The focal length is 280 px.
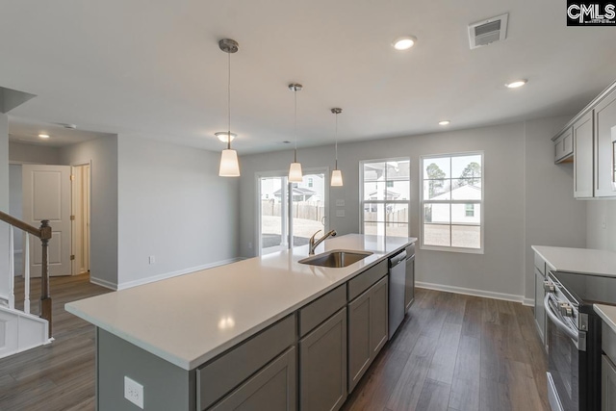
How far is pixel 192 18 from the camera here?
1.68 metres

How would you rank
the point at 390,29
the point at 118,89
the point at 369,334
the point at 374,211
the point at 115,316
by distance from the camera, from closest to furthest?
the point at 115,316 → the point at 390,29 → the point at 369,334 → the point at 118,89 → the point at 374,211

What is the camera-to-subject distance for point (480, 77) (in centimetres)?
248

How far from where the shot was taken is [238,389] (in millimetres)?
1073

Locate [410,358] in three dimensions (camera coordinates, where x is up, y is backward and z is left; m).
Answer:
(-1.40, -2.54, -0.94)

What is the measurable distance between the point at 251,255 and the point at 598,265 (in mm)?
5697

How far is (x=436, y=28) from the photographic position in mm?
1777

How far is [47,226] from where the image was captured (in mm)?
2980

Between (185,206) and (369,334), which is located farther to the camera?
(185,206)

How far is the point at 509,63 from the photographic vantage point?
7.29 feet

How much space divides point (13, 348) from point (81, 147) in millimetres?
3870

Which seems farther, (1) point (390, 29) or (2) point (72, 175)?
(2) point (72, 175)

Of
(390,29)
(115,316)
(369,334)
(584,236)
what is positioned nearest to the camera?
(115,316)

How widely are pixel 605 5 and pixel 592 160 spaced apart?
4.02 ft

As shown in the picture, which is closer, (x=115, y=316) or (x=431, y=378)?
(x=115, y=316)

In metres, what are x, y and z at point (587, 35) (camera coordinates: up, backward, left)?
(1.13, -1.84, -1.85)

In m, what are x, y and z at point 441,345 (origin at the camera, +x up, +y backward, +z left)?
(-1.39, -2.76, -1.33)

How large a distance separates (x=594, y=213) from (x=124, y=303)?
4603 millimetres

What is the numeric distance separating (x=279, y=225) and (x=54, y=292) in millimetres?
3981

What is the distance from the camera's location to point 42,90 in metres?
2.76

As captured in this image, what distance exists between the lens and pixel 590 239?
330 cm

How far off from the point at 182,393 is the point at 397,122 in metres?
3.85

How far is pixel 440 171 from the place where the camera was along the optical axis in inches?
175
